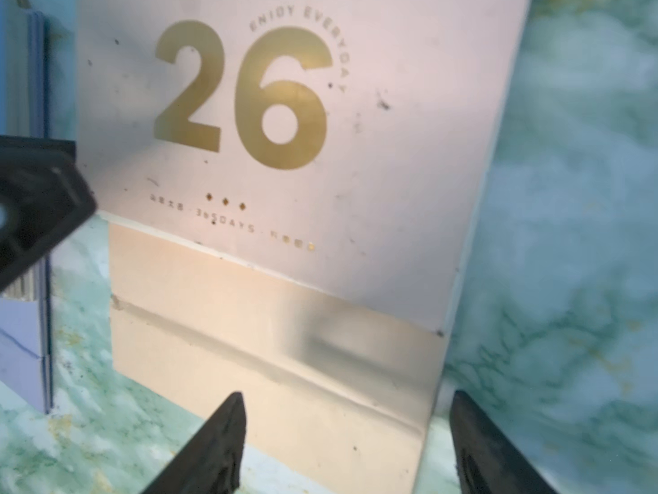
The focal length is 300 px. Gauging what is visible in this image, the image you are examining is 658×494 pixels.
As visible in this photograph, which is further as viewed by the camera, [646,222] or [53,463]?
[53,463]

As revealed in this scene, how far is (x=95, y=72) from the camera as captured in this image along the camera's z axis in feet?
0.385

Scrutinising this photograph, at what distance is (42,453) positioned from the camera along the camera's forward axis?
0.658ft

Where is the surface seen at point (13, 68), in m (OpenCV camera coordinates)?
(-0.143, -0.076, 0.140)

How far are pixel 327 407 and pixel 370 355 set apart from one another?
28 millimetres

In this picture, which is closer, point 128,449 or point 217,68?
point 217,68

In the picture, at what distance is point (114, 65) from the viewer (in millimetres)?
113

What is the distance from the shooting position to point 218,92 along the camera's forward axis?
0.097 m

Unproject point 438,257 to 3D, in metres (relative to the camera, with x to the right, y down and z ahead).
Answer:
(0.030, 0.002, 0.081)

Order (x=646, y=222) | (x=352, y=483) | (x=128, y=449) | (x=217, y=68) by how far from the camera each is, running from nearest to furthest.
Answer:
(x=646, y=222) < (x=217, y=68) < (x=352, y=483) < (x=128, y=449)

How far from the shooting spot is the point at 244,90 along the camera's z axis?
93mm

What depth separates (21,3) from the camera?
139mm

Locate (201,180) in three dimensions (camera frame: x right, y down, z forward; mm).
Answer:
(-44, -22, 104)

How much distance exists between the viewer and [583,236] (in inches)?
3.05

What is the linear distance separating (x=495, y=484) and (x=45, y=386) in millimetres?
233

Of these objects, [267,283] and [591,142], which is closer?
[591,142]

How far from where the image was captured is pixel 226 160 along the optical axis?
0.326ft

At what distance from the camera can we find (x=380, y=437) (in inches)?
4.25

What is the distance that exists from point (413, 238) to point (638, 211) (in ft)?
0.182

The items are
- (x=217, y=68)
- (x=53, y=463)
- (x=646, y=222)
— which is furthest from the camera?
(x=53, y=463)

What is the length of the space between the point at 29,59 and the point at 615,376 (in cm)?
24.9

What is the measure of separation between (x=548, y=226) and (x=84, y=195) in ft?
0.396

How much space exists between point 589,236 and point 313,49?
88 mm
